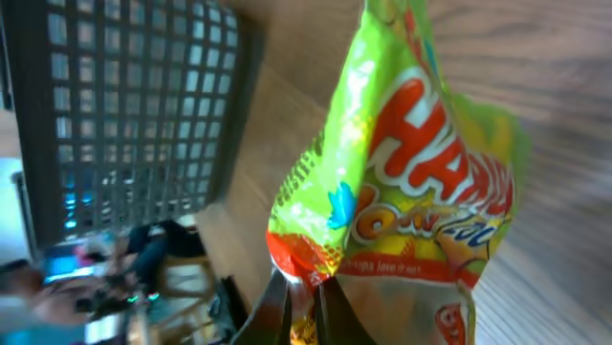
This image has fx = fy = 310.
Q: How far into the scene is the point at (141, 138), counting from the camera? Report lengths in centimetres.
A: approx. 41 centimeters
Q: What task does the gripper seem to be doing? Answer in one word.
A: Grasping
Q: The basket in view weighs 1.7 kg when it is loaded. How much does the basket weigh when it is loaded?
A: 1.7 kg
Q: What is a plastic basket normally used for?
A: It is normally used for holding, storing or carrying things.
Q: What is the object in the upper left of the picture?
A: It is a dark grey plastic basket with a grid of holes in its side.
